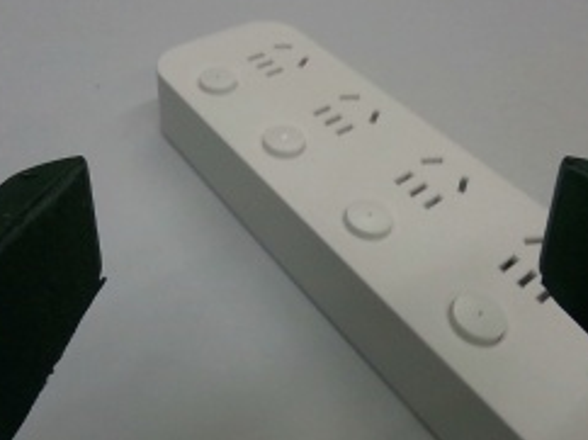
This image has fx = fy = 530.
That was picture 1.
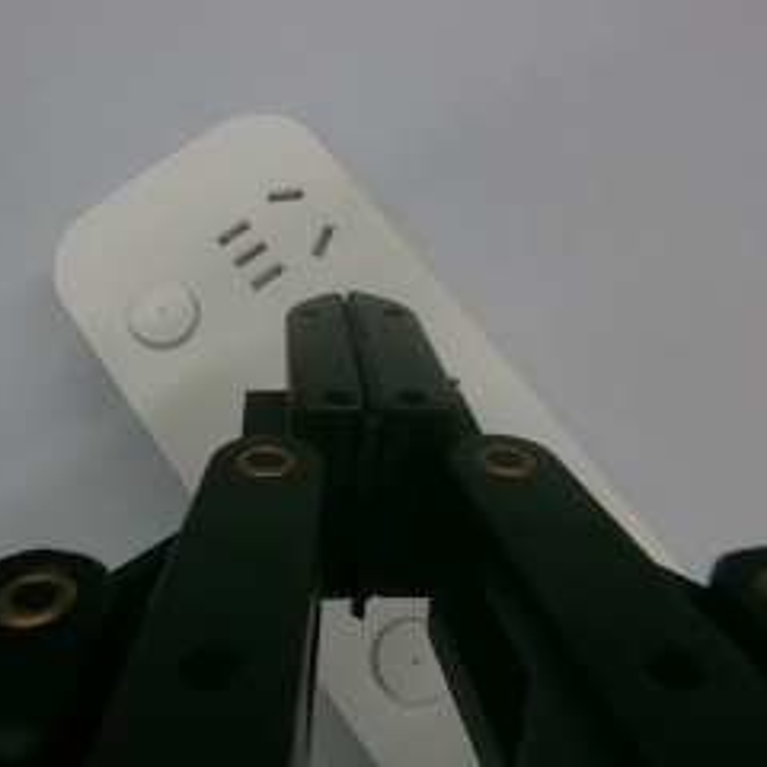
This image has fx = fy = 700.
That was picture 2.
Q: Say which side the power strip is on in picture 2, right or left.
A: left
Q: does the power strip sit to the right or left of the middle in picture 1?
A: right
